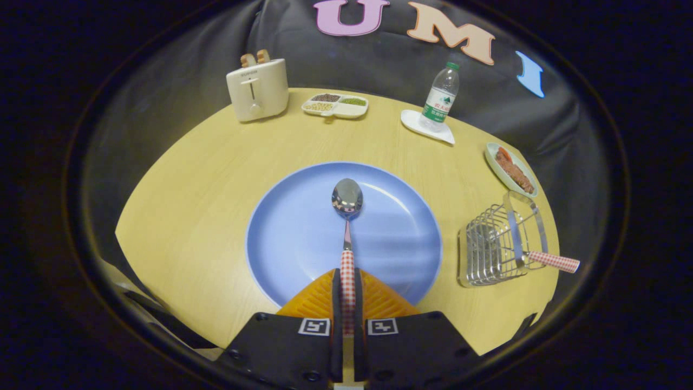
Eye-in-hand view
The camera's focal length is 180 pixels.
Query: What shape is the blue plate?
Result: The blue plate is round.
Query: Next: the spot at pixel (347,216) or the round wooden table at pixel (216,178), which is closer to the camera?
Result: The spot at pixel (347,216).
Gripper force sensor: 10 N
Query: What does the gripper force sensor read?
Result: The gripper force sensor reads 10 N.
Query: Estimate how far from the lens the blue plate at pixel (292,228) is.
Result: About 192 mm.
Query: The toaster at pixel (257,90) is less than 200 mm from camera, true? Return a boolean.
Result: False
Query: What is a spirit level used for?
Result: A spirit level is used to check whether a surface is level or upright.
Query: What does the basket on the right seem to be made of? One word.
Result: Metal
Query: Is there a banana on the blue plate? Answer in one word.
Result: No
